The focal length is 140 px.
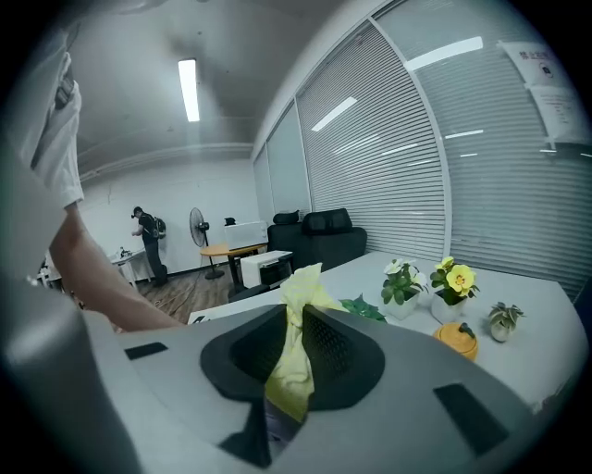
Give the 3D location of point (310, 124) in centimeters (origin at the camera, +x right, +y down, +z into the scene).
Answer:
(17.0, -110.1, 117.6)

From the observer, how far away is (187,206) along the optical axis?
9.141 feet

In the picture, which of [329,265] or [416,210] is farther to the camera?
[329,265]

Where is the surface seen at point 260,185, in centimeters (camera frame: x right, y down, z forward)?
(-74.3, -111.2, 300.7)

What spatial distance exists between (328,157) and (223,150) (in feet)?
9.926

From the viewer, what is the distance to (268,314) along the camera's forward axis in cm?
8.7

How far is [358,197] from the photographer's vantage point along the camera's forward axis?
35.39 inches

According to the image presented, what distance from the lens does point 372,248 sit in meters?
0.859

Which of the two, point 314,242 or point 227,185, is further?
point 227,185

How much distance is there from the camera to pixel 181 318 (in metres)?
1.313

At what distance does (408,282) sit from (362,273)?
323mm

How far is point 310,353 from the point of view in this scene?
0.090 m

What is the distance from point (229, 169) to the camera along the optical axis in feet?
10.262

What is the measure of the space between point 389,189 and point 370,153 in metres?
0.266

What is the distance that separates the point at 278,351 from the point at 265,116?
3.100 meters

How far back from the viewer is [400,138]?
1.799 ft
